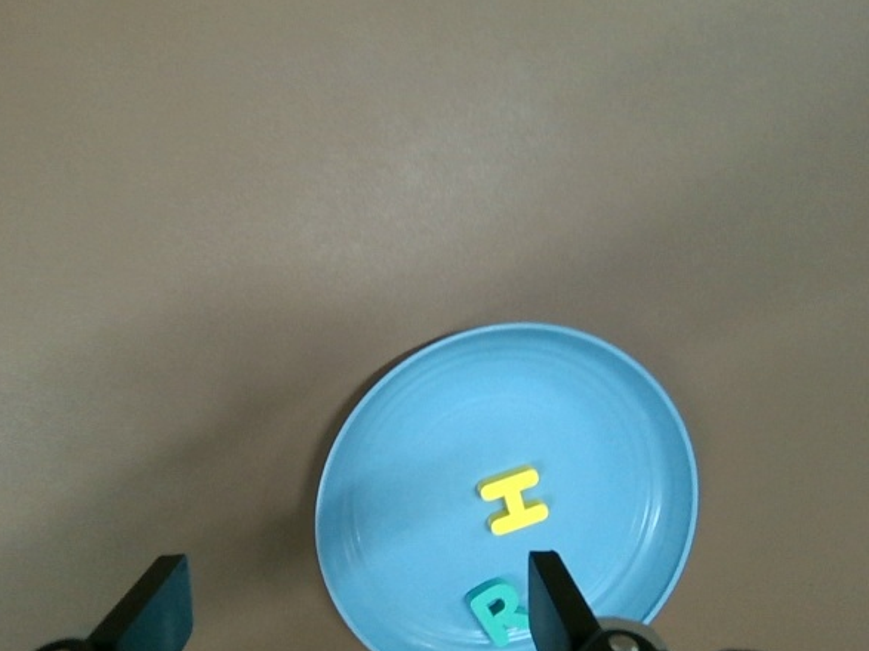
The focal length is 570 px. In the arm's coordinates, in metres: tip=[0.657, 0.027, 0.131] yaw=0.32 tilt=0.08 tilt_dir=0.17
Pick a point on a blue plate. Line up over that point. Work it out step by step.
Blue plate: at (495, 400)
Going straight down, the gripper lands at: (353, 443)
Error right in the image ≈ 0.074 m
Error up in the image ≈ 0.017 m
Image right, in the arm's axes = (cos(yaw), sin(yaw)) = (cos(0.32), sin(0.32)) = (0.949, 0.315)
Image up, in the arm's axes = (-sin(yaw), cos(yaw)) = (-0.315, 0.949)
Move = error right * image right + error up * image up = 0.074 * (0.949, 0.315) + 0.017 * (-0.315, 0.949) = (0.065, 0.039) m
Target = tip + move = (0.657, 0.027) + (0.065, 0.039) = (0.722, 0.066) m
Distance to move = sqrt(0.065^2 + 0.039^2) = 0.076 m
Already lined up (within 0.02 m)? 0.076 >= 0.02, so no
